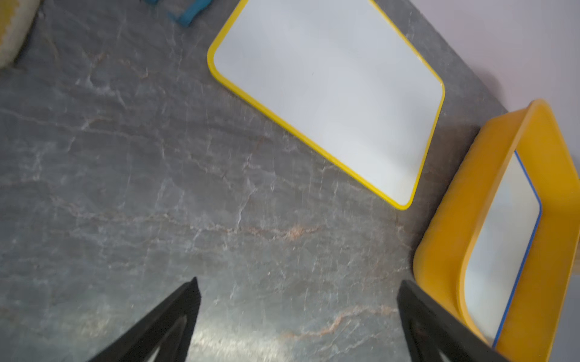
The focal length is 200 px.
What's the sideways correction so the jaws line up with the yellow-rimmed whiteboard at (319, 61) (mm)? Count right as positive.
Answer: 31
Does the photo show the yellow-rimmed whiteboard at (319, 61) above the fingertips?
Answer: yes
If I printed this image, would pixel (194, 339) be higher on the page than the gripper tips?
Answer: no
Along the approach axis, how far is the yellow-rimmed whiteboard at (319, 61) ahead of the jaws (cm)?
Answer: 20.7
